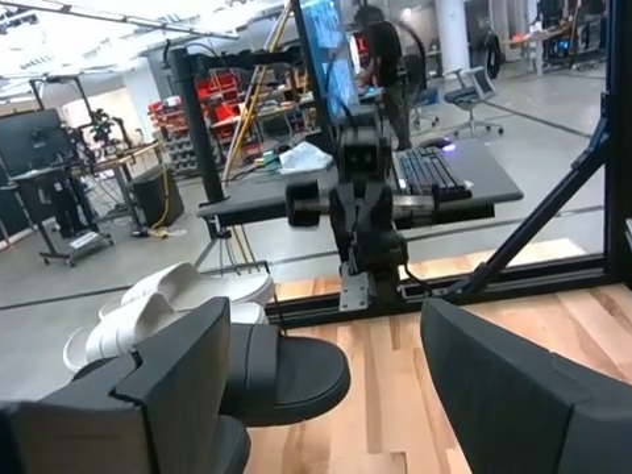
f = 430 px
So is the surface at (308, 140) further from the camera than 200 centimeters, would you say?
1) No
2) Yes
1
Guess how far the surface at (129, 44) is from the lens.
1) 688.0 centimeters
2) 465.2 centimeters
2
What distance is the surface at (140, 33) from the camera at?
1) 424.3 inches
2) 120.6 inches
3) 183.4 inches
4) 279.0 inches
3
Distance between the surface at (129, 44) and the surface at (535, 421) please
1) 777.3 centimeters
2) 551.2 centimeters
2
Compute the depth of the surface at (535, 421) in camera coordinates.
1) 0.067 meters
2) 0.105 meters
1
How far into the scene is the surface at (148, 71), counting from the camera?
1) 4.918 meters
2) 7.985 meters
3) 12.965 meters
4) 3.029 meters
1
